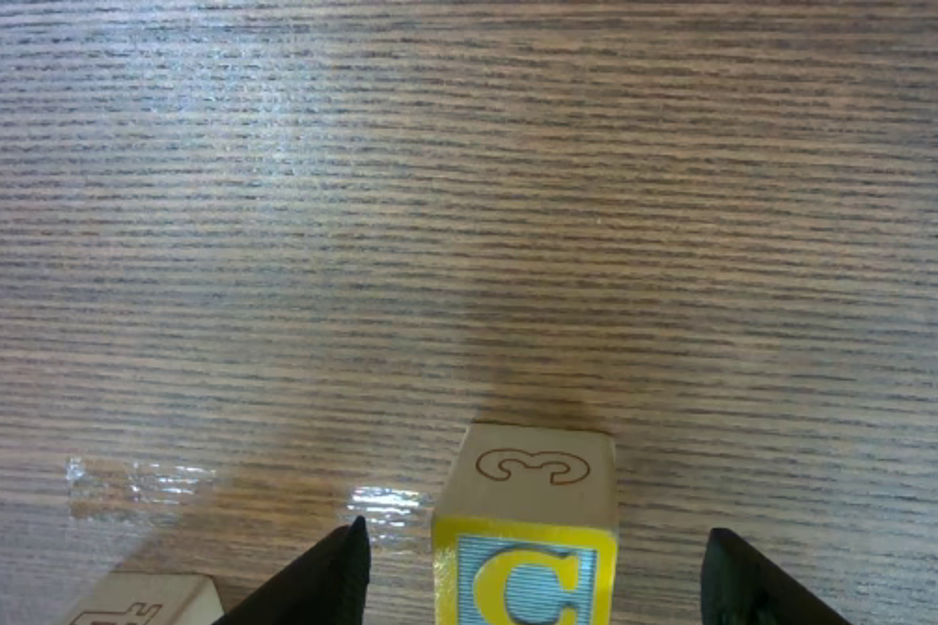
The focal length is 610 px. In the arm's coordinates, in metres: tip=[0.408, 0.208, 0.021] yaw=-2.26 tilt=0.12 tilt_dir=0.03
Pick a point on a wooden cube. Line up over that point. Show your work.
Wooden cube: at (526, 513)
Spot straight below the gripper: (533, 556)
Error right in the image ≈ -0.002 m
Error up in the image ≈ 0.007 m
Image right, in the arm's axes = (cos(yaw), sin(yaw)) = (cos(-2.26), sin(-2.26)) = (-0.636, -0.772)
Image up, in the arm's axes = (-sin(yaw), cos(yaw)) = (0.772, -0.636)
Move = error right × image right + error up × image up = -0.002 × (-0.636, -0.772) + 0.007 × (0.772, -0.636) = (0.007, -0.003) m
Goal = tip + move = (0.408, 0.208) + (0.007, -0.003) = (0.415, 0.205) m
Distance to move = √(0.007² + (-0.003)²) = 0.008 m
Lined up to begin with (within 0.02 m)? 0.008 < 0.02, so yes
